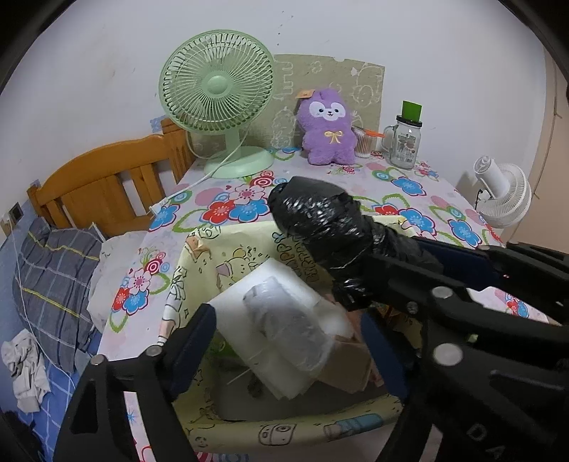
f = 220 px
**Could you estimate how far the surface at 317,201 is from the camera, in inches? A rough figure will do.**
Approximately 4 in.

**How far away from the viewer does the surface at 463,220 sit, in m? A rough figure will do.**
It's about 0.34 m away.

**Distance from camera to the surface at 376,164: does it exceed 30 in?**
Nope

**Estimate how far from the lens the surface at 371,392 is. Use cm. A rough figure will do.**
It's 15 cm away.

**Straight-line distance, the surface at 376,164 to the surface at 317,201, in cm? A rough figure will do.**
My estimate is 52 cm.

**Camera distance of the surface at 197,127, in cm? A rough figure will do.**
Somewhere near 34 cm.

